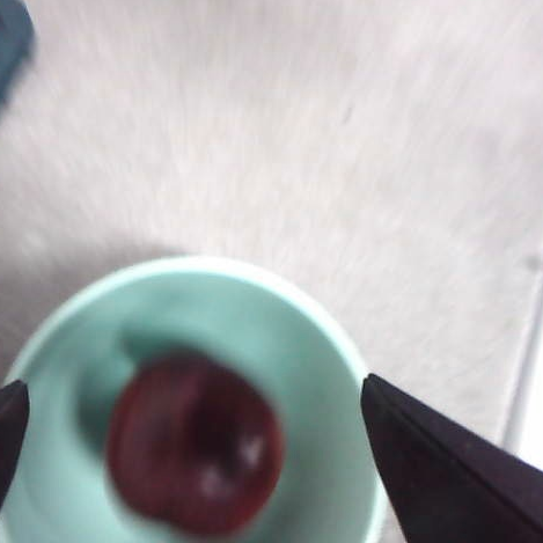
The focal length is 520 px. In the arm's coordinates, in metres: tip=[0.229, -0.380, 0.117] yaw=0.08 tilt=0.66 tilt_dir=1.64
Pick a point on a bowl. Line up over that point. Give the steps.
Bowl: pixel (322, 346)
Where the gripper would land: (200, 401)
Gap right in the image ≈ 0.040 m
Gap up in the image ≈ 0.018 m
Image right, in the arm's axes = (cos(yaw), sin(yaw)) = (cos(0.08), sin(0.08)) = (0.997, 0.080)
Image up, in the arm's axes = (-sin(yaw), cos(yaw)) = (-0.080, 0.997)
Move = gap right × image right + gap up × image up = 0.040 × (0.997, 0.080) + 0.018 × (-0.080, 0.997) = (0.038, 0.021) m
New position = tip + move = (0.229, -0.380) + (0.038, 0.021) = (0.267, -0.359) m
Length of the move = √(0.038² + 0.021²) = 0.043 m
Lined up to begin with (within 0.02 m)? 0.043 ≥ 0.02, so no
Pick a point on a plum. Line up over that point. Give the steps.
Plum: pixel (196, 445)
Where the gripper would land: (200, 401)
Gap right in the image ≈ -0.002 m
Gap up in the image ≈ -0.013 m
Image right, in the arm's axes = (cos(yaw), sin(yaw)) = (cos(0.08), sin(0.08)) = (0.997, 0.080)
Image up, in the arm's axes = (-sin(yaw), cos(yaw)) = (-0.080, 0.997)
Move = gap right × image right + gap up × image up = -0.002 × (0.997, 0.080) + (-0.013) × (-0.080, 0.997) = (-0.001, -0.013) m
New position = tip + move = (0.229, -0.380) + (-0.001, -0.013) = (0.228, -0.393) m
Length of the move = √((-0.001)² + (-0.013)²) = 0.013 m
Lined up to begin with (within 0.02 m)? 0.013 < 0.02, so yes
